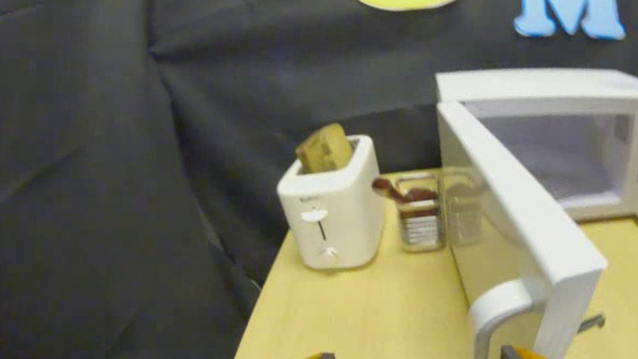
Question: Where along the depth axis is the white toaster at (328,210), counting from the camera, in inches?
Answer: I'd say 20 inches.

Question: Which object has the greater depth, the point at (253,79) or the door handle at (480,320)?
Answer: It's the point at (253,79).

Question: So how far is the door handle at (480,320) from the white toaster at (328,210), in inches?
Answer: About 14 inches apart.

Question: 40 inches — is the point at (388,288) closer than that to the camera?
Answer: Yes

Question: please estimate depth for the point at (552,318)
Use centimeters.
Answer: It's roughly 14 centimeters from the lens.

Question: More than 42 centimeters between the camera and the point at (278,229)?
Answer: Yes

